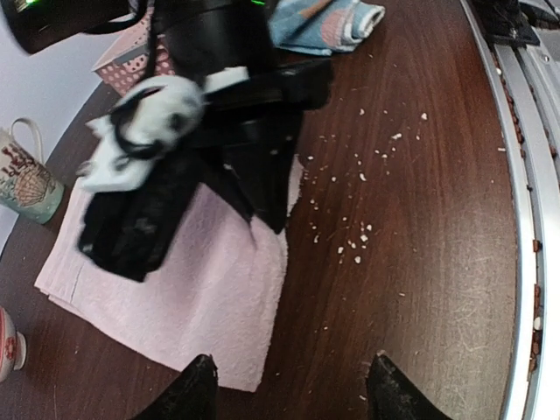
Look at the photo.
the pink towel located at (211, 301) distance (gripper tips) - 11.3 cm
the flowered mug sideways correction - Left by 35.1 cm
the flowered mug depth - 29.2 cm
